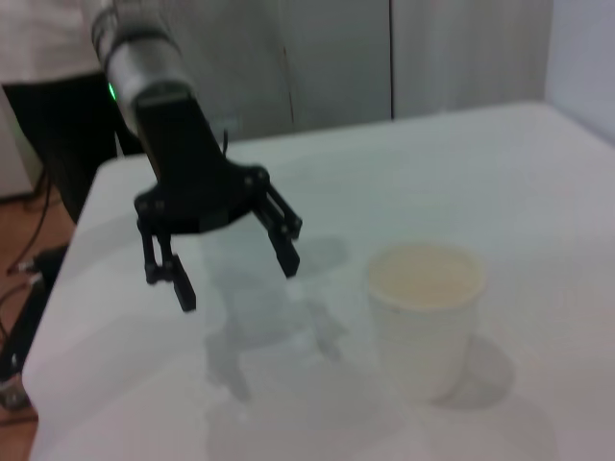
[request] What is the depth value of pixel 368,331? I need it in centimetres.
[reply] The depth is 44.6 centimetres.
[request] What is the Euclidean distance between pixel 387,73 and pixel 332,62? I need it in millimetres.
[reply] Estimated: 124 millimetres.
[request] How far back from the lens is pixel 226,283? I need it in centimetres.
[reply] I'd estimate 50.9 centimetres.
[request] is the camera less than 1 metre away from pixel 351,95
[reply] nope
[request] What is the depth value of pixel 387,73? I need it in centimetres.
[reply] I'd estimate 128.7 centimetres.
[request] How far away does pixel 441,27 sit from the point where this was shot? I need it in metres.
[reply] The camera is 1.067 metres from pixel 441,27.
